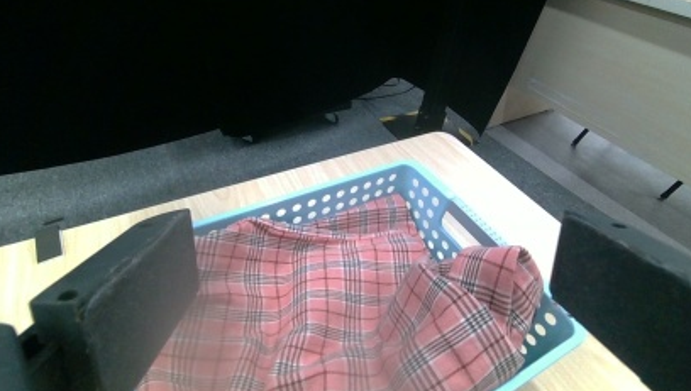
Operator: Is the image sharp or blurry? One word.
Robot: Blurry
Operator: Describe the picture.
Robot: A gripper's two dark jaws are over a blue plastic basket holding red plaid fabric on a light wood surface.
Operator: What depth would a depth sensor at the camera report for the spot at (573, 36) in m? Answer in a sentence.
Robot: The scene depth at the spot at (573, 36) is 1.40 m.
Operator: Estimate depth: the basket @ (354, 193). (Unit: m) Answer in a sentence.
Robot: The basket @ (354, 193) lies at roughly 0.36 m from the camera.
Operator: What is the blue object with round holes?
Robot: A plastic basket
Operator: Is the cloth @ (337, 307) further back in the scene than the spot at (222, 12)? True or false?
Robot: false
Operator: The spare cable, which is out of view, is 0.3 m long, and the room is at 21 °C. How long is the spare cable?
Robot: 0.3 m
